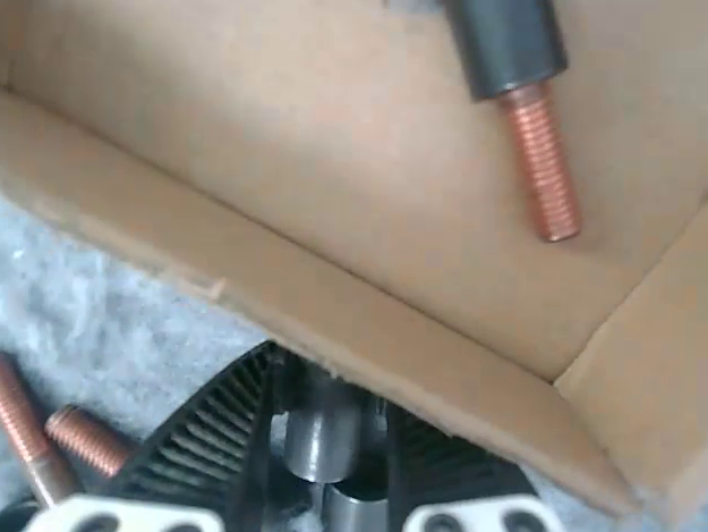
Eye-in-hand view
Please determine how far apart the spot at pixel (487, 258) and the grey cylinder at (318, 437) are. In mm, please. Leave out the unit.

53

Please determine how far apart the spot at pixel (39, 135) and the spot at pixel (203, 429) are. In mm, please. Leave out the unit.

63

Please determine how far apart the spot at pixel (663, 150) and the spot at pixel (476, 301) are. In mm, please. Leave out the unit.

48

Please determine how far apart the spot at pixel (137, 432) and the spot at pixel (23, 370) are. In mm, please. Leave out the unit.

33

